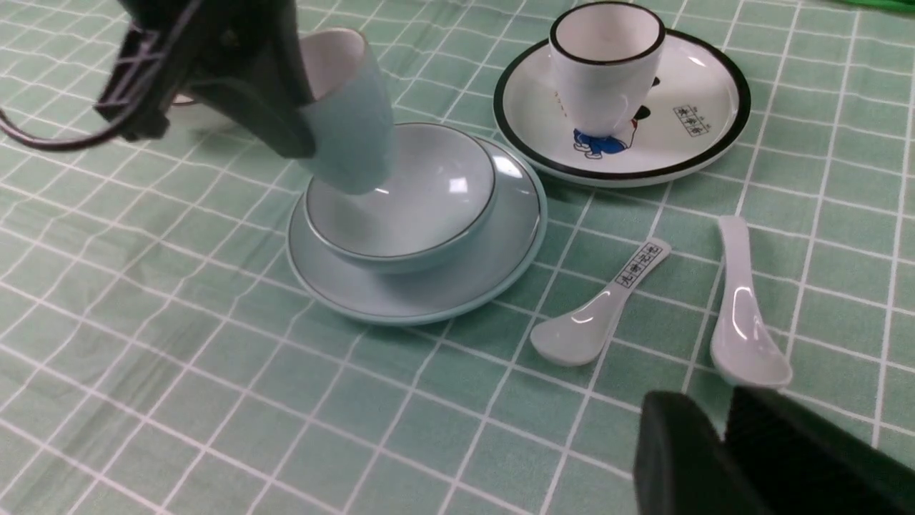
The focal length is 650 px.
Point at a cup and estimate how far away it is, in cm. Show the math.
Position in the image: (608, 33)
Edge pixels: (550, 57), (654, 79)
Apparent size = √((654 - 550)² + (79 - 57)²) = 106 px
Physical size ≈ 7.2 cm
Depth = focal length × physical size / apparent size = 650 × 7.2 / 106 = 44.2 cm
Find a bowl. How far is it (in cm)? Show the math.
Position in the image: (402, 227)
Edge pixels: (332, 250), (487, 152)
Apparent size = √((487 - 332)² + (250 - 152)²) = 183 px
Physical size ≈ 12.2 cm
Depth = focal length × physical size / apparent size = 650 × 12.2 / 183 = 43.3 cm
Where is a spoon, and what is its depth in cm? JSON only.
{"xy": [570, 337], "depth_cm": 37.8}
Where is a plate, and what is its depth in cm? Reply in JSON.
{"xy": [688, 124], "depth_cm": 49.5}
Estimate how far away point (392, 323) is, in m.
0.40
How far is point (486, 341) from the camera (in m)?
0.40
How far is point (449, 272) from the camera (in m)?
0.42
